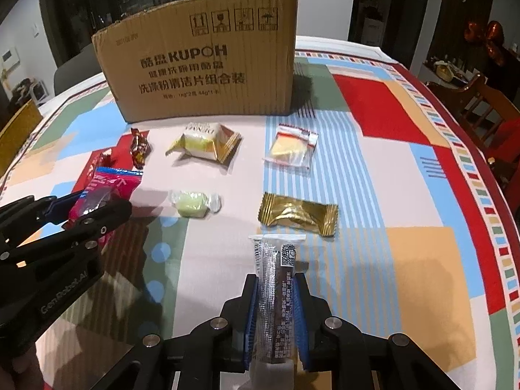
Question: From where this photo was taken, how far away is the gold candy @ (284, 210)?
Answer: 16.8 cm

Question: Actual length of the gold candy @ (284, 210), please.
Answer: 5.9 cm

